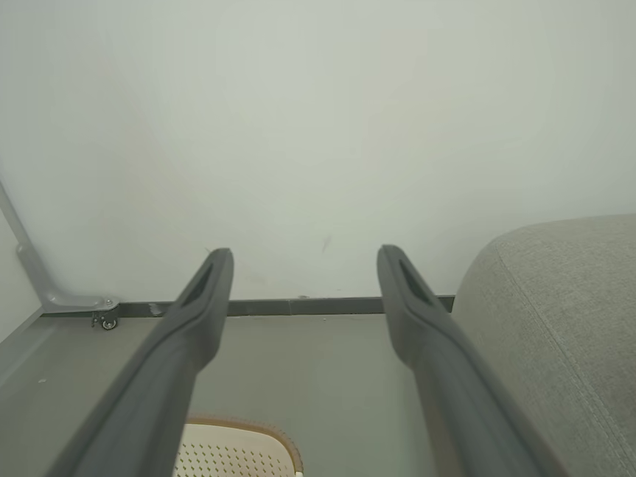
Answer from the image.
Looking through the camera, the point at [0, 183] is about 835 mm away.
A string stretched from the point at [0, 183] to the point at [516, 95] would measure 1111 mm.
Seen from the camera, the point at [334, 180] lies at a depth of 744 mm.
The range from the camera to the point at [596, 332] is 303 mm.
